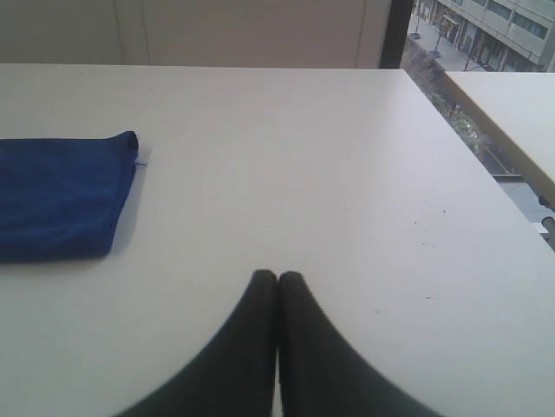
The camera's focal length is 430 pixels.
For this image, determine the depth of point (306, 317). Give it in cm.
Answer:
Point (306, 317) is at a depth of 9 centimetres.
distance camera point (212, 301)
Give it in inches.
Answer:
Measured from the camera, point (212, 301) is 12 inches away.
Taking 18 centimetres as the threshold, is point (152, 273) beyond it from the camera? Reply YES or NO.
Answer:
YES.
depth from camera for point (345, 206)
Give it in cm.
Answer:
Point (345, 206) sits 41 centimetres from the camera.
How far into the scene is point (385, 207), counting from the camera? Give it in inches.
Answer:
The z-distance from the camera to point (385, 207) is 16 inches.
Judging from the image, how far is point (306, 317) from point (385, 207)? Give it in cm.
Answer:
A string stretched from point (306, 317) to point (385, 207) would measure 33 centimetres.
